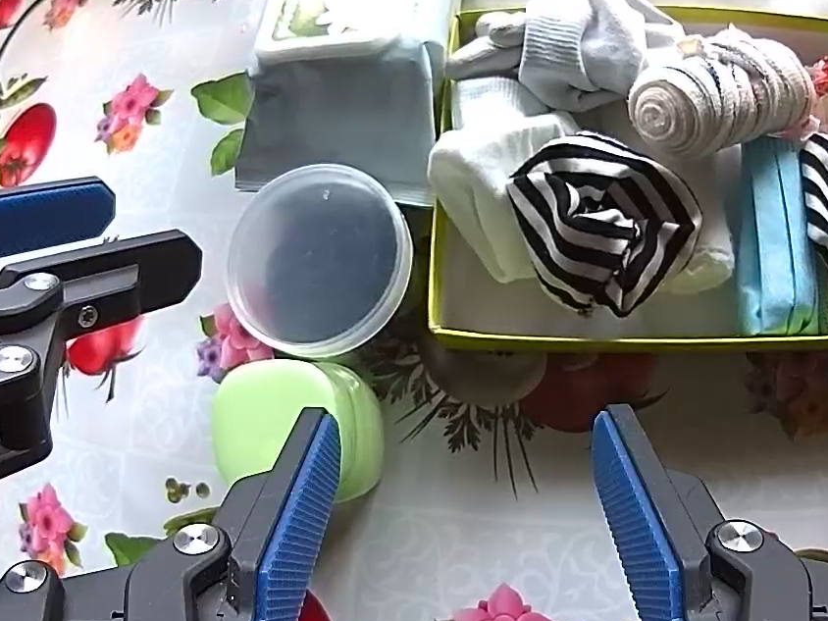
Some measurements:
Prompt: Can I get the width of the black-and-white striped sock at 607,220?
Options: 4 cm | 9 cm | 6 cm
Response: 6 cm

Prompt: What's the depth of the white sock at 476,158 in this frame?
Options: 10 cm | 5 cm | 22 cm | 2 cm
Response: 22 cm

